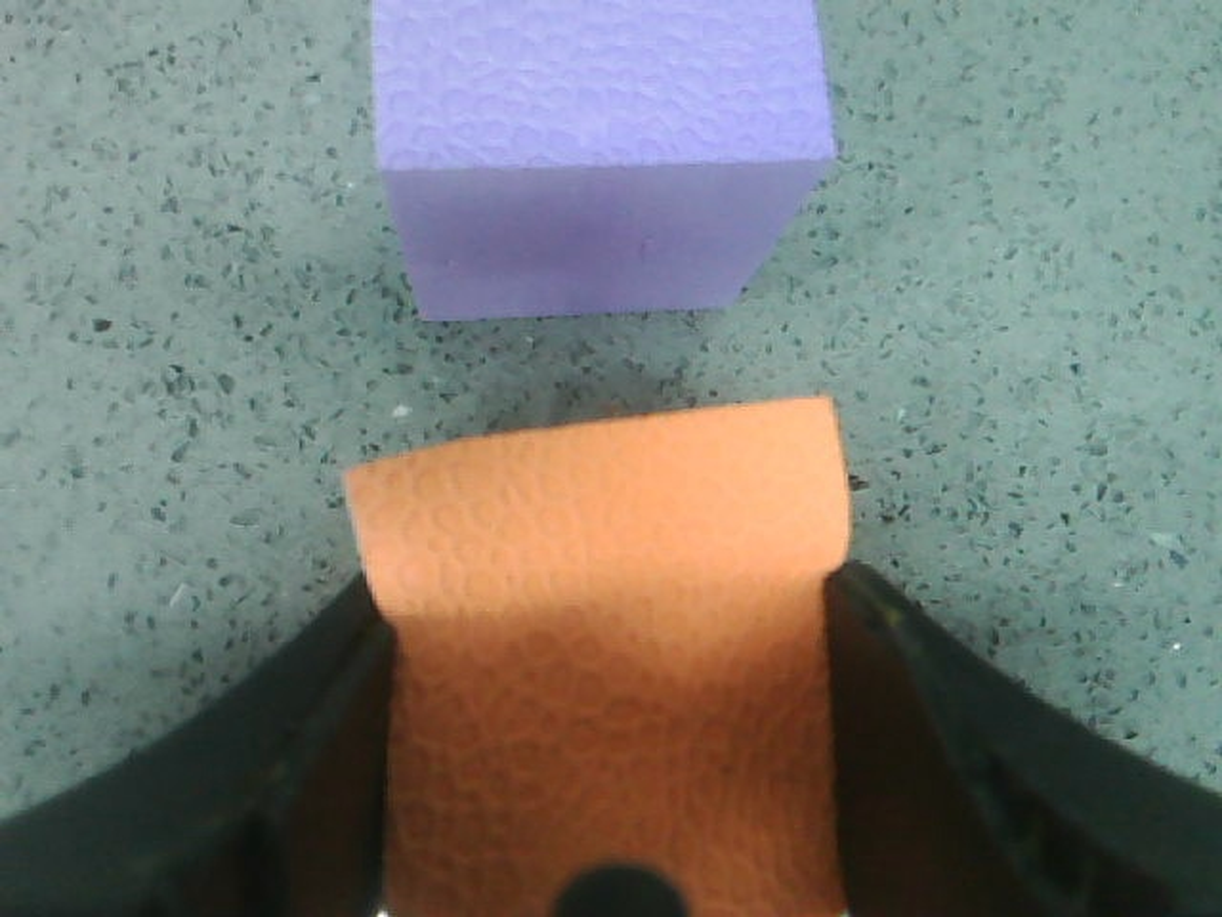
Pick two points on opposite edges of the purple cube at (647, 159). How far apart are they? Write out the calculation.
Physical span ≈ 5.8 cm
Edges: (379, 159), (831, 159)
Apparent span = 831 − 379 = 452 px
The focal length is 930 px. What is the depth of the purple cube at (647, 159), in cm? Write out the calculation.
Depth = focal length × physical span ÷ apparent span = 930 × 5.8 ÷ 452 = 11.9 cm
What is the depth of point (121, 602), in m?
0.157
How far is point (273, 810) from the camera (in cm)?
7.2
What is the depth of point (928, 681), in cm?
8.7
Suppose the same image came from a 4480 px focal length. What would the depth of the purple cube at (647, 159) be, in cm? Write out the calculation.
Depth = focal length × physical span ÷ apparent span = 4480 × 5.8 ÷ 452 = 57.5 cm
